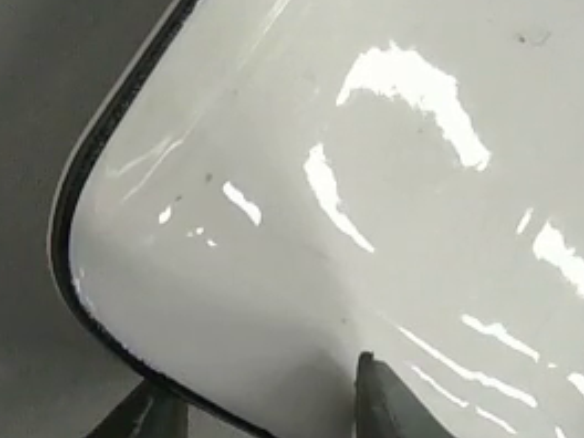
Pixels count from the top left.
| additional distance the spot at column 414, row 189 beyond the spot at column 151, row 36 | 2.3cm. |
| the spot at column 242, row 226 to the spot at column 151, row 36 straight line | 3.4cm. |
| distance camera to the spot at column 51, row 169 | 13.8cm. |
